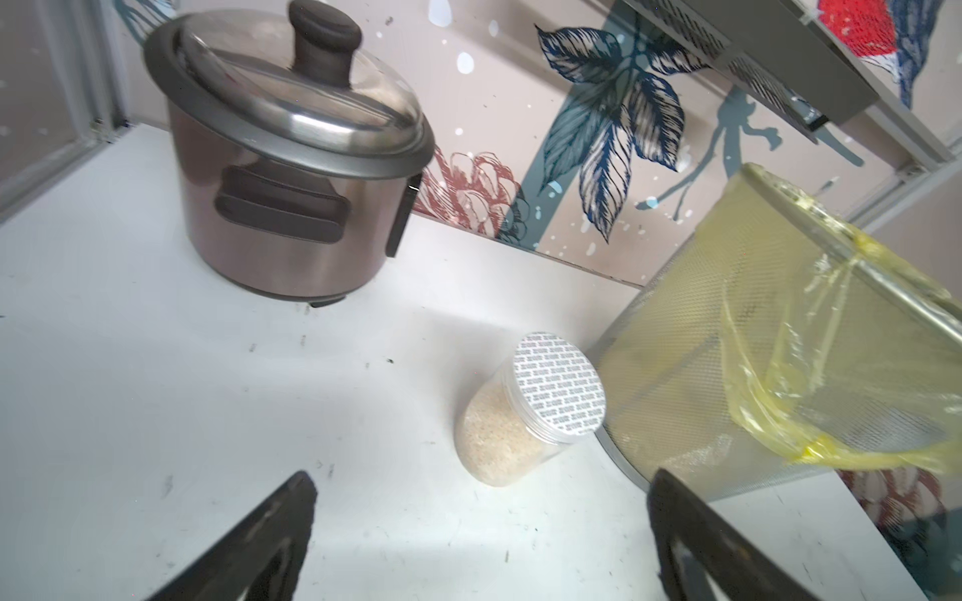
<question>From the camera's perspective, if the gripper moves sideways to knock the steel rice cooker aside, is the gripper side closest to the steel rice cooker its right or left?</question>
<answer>Left</answer>
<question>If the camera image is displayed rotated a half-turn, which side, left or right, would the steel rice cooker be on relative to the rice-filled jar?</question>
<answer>Right</answer>
